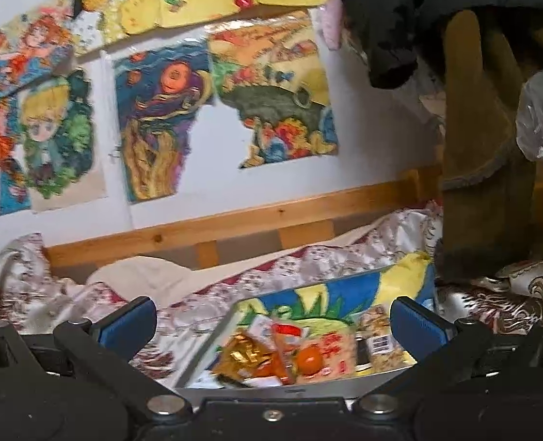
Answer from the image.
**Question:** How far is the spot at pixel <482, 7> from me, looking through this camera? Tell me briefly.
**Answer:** It's about 34.2 cm away.

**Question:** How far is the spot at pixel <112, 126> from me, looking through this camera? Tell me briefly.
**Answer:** It's about 83.0 cm away.

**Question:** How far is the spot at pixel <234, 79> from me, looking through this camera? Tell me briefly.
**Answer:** It's about 81.6 cm away.

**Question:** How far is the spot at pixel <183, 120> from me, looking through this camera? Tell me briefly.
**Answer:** It's about 82.9 cm away.

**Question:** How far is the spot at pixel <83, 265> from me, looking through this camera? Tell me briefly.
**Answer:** It's about 81.1 cm away.

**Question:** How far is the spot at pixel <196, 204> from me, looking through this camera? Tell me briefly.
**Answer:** It's about 85.7 cm away.

